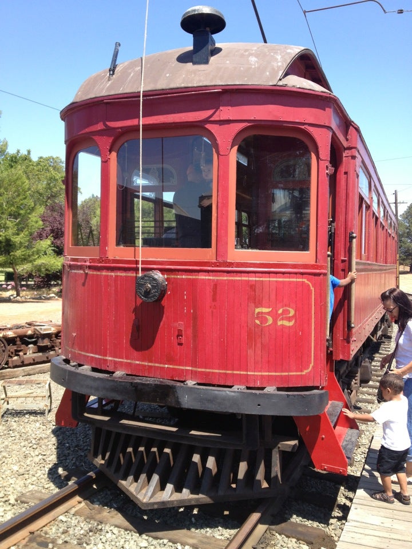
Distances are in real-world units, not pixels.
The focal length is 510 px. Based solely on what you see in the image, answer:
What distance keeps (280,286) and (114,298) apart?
4.30 feet

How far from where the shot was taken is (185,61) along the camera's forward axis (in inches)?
154

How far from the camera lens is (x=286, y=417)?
4355 millimetres

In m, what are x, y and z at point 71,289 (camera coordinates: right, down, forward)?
(-1.16, 0.13, 4.37)

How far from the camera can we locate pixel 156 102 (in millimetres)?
3793

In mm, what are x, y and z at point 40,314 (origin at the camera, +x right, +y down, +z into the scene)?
(-5943, 1432, 18188)

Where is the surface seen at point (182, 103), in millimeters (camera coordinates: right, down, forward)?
(-170, -1260, 3713)

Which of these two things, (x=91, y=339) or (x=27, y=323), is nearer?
(x=91, y=339)

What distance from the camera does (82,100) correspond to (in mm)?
4152

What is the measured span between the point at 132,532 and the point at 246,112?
3248 millimetres

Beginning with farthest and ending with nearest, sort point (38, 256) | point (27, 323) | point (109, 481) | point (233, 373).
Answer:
point (38, 256), point (27, 323), point (109, 481), point (233, 373)

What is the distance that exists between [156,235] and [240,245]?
0.67m

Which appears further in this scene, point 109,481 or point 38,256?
point 38,256

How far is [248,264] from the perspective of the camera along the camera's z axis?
3637 mm

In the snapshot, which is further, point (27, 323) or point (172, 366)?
point (27, 323)

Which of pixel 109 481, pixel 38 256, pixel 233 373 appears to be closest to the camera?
pixel 233 373

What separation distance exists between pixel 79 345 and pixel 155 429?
3.14ft

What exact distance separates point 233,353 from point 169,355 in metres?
0.50

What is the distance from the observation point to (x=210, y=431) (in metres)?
3.88

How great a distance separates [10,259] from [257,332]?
2056cm

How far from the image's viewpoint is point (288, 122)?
12.0ft

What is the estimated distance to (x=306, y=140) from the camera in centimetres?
375

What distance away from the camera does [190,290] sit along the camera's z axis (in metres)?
3.69
